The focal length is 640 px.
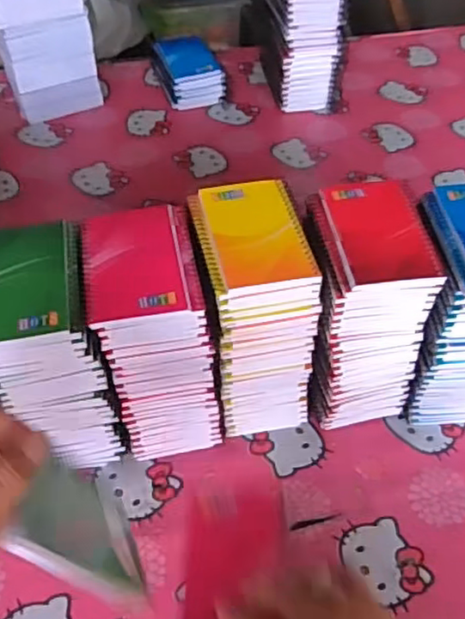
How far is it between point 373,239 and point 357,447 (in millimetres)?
250

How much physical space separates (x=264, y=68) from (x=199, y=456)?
2.687ft

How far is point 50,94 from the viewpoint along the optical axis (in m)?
1.084

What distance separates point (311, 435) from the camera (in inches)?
27.44

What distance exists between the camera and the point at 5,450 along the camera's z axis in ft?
1.019

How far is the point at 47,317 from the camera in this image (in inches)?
20.05

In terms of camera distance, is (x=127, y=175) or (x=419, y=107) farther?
(x=419, y=107)

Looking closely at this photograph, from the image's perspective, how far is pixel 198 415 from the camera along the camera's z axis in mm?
645

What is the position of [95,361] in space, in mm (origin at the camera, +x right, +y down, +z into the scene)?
(-115, 44, 545)

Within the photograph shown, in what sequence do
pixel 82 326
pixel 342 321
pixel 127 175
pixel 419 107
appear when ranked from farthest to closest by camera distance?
pixel 419 107 → pixel 127 175 → pixel 342 321 → pixel 82 326

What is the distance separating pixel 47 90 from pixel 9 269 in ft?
2.095

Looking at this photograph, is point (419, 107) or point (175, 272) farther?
point (419, 107)

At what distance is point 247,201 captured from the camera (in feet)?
1.928

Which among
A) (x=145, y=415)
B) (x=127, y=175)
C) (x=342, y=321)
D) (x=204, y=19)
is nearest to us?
(x=342, y=321)

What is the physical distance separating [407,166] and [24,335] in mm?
727

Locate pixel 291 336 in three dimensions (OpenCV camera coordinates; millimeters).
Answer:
(56, 25, 599)

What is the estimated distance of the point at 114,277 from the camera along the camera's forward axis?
1.756 feet

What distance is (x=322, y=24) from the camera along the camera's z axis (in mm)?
1017

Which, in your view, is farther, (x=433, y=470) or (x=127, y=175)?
(x=127, y=175)

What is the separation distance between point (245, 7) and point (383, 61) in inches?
52.52

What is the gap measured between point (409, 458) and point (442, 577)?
0.421 ft

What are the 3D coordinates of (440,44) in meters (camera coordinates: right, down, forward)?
(0.428, -0.547, 1.295)

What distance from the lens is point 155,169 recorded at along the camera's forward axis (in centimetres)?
101.6
